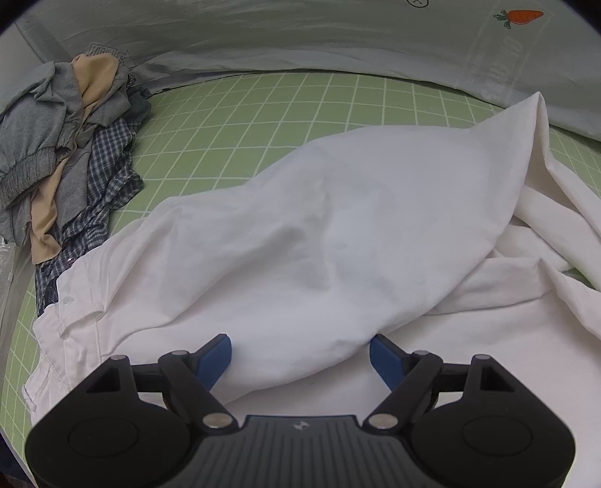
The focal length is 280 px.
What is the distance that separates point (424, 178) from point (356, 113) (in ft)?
0.477

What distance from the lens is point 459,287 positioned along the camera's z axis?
148mm

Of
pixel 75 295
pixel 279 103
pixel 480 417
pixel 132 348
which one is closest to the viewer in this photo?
pixel 480 417

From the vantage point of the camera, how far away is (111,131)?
29.9 centimetres

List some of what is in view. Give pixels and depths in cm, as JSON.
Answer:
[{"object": "white garment", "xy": [337, 240], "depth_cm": 16.9}, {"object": "green grid mat", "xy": [285, 109], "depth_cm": 29.9}]

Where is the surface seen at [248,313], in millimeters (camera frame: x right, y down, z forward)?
(-29, 25, 154)

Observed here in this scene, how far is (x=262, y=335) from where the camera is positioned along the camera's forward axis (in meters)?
0.144

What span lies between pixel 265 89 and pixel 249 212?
0.281 m

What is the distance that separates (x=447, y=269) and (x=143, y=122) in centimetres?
48.7

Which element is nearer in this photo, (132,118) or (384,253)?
(384,253)

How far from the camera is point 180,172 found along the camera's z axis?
0.917 feet

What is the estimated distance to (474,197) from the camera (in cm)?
16.5

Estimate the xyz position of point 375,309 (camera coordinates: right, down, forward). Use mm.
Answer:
(40, 21, 143)

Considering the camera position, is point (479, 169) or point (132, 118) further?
point (132, 118)

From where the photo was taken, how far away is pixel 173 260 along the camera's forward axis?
165mm

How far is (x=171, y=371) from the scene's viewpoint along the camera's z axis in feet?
0.264

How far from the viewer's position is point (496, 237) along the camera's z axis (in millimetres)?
148

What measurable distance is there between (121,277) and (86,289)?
41 mm
